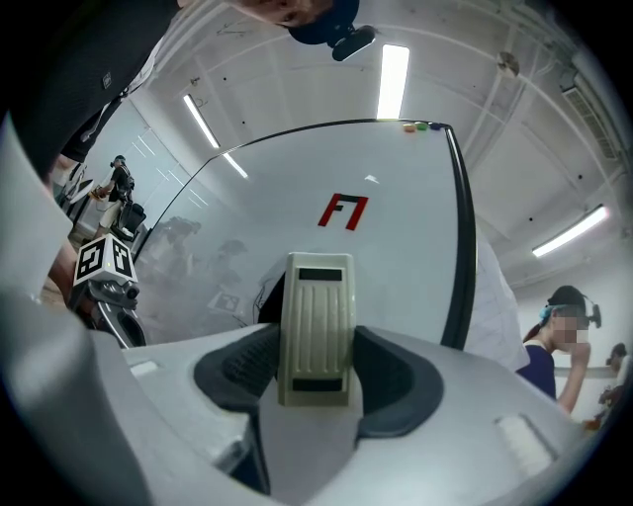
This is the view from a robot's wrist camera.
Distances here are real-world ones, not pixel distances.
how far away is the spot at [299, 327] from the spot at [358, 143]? 0.330 metres.
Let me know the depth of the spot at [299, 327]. 0.094 metres.
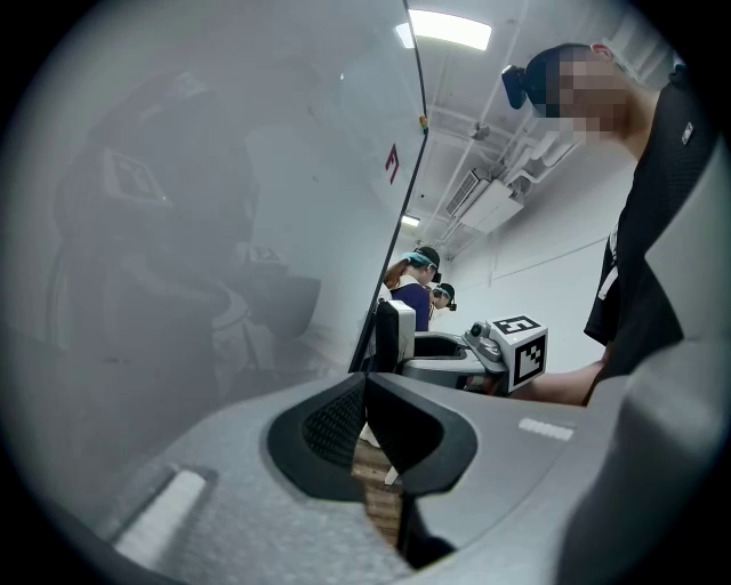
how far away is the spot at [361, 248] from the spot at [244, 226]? 0.172 metres.
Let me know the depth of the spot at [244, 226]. 0.090 metres.
